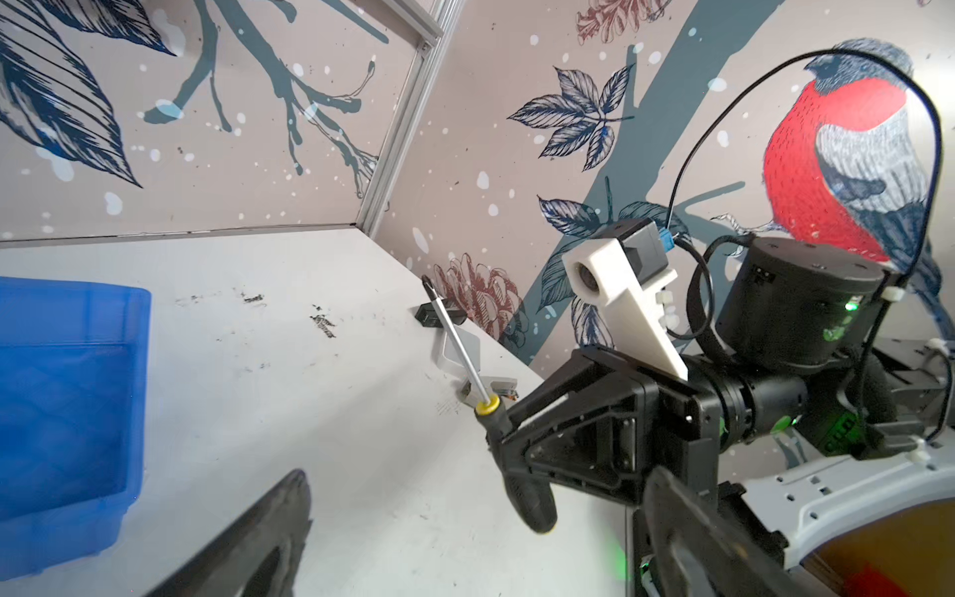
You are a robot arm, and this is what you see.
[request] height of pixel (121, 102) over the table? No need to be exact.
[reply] Its height is 139 millimetres.
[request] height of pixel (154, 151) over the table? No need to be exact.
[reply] Its height is 90 millimetres.
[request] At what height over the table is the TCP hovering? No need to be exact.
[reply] I'd estimate 241 millimetres.
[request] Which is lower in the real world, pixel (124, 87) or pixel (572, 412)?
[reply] It's pixel (124, 87).
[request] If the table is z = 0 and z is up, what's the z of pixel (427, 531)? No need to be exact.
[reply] Its height is 0 millimetres.
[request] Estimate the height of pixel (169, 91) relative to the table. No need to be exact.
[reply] Its height is 164 millimetres.
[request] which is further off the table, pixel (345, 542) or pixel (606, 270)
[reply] Pixel (606, 270) is higher.
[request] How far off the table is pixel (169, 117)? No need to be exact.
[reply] It's 134 millimetres up.
